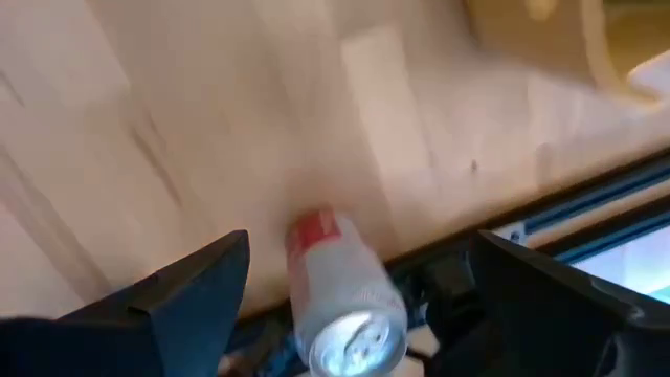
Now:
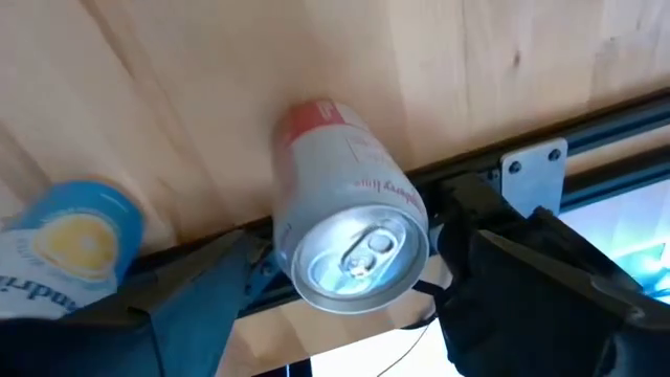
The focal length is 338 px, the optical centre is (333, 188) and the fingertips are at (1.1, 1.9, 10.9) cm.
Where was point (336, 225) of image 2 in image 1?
[338, 327]
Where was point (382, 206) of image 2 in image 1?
[370, 308]
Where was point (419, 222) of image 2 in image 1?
[398, 317]
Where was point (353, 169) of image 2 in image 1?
[348, 281]
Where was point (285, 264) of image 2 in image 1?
[302, 352]
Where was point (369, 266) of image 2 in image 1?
[364, 352]
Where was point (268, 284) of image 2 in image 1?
[287, 362]
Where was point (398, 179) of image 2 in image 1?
[381, 286]
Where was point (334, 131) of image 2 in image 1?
[334, 245]
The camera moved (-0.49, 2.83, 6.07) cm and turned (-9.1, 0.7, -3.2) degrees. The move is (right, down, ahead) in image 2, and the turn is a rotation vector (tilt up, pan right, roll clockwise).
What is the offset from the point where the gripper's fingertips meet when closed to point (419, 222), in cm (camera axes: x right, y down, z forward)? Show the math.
Match in image 1: (398, 317)
Lens distortion: small
With the camera's turn undone = (398, 317) rotated by (9.1, -0.7, 3.2) degrees = (385, 261)
Shift in y = 261 − 222 = 39 px
Pixels from centre = 261 − 188 = 73 px
Depth = (focal length × move down − pixels from centre × move ahead) ÷ shift = (338 × 2.83 − 73 × 6.07) ÷ 39 = (956.54 − 443.11) ÷ 39 = 513.43 ÷ 39 = 13.2 cm
Right of the camera = (x − centre x) × depth ÷ focal length = (419 − 333) × 13.2 ÷ 338 = 3.4 cm
Down from the camera = (y − centre y) × depth ÷ focal length = (222 − 188) × 13.2 ÷ 338 = 1.3 cm
Offset = (right, down, depth) − fingertips = (3.4, 1.3, 13.2) − (1.1, 1.9, 10.9) = (2.3, -0.6, 2.3) cm
Between the fingers? no
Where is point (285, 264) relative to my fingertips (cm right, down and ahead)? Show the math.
Match in image 1: (302, 352)
Lens distortion: small
With the camera's turn undone = (302, 352) rotated by (9.1, -0.7, 3.2) degrees = (293, 288)
Shift in y = 288 − 264 = 24 px
Pixels from centre = 288 − 188 = 100 px
Depth = (focal length × move down − pixels from centre × move ahead) ÷ shift = (338 × 2.83 − 100 × 6.07) ÷ 24 = (956.54 − 607) ÷ 24 = 349.54 ÷ 24 = 14.6 cm
Right of the camera = (x − centre x) × depth ÷ focal length = (285 − 333) × 14.6 ÷ 338 = -2.1 cm
Down from the camera = (y − centre y) × depth ÷ focal length = (264 − 188) × 14.6 ÷ 338 = 3.3 cm
Offset = (right, down, depth) − fingertips = (-2.1, 3.3, 14.6) − (1.1, 1.9, 10.9) = (-3.2, 1.4, 3.7) cm
Between the fingers? no
